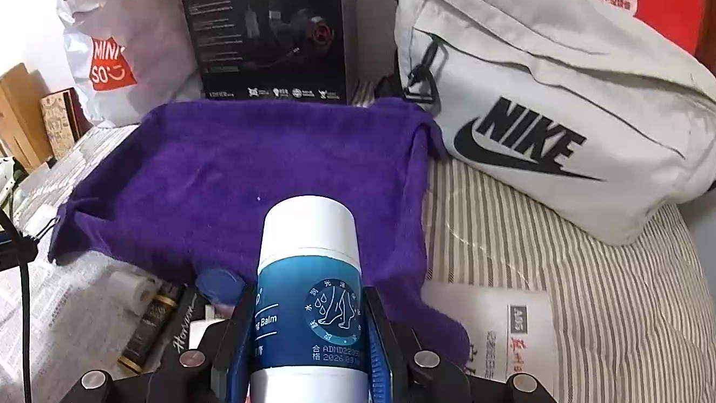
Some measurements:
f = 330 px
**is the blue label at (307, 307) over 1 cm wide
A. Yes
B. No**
A. Yes

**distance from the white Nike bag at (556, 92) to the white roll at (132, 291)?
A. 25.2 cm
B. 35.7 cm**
B. 35.7 cm

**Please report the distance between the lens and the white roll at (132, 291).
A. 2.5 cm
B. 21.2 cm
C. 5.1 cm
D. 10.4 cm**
B. 21.2 cm

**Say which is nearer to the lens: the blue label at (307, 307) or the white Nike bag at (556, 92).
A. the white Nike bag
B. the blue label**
B. the blue label

